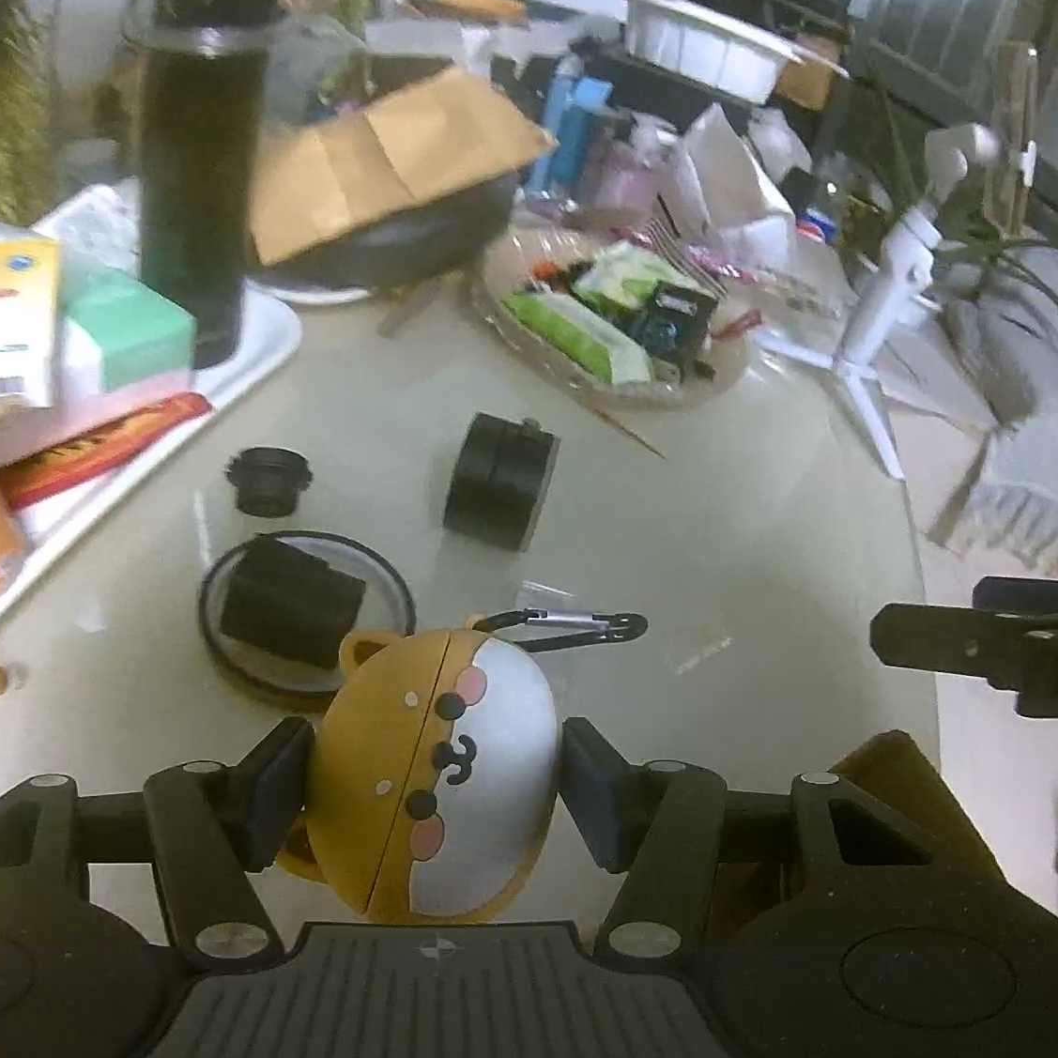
Q1. If the tall black flask were moved to the other side of the black cylinder at (500, 483), which way would it travel in the picture, right or left?
(A) left
(B) right
A1. B

Q2. Would the small black threaded cap at (269, 479) be cut away before the middle if you cropped the photo bit by bit from its right side?
(A) yes
(B) no
A2. B

Q3. If the wrist rolled 180 degrees so the camera is upside down, would the tall black flask show up to the left or right of the black cylinder at (500, 483)?
(A) right
(B) left
A3. A

Q4. The white tray at (254, 360) would linger in the frame longest under a pan in which direction, left or right?
(A) right
(B) left
A4. B

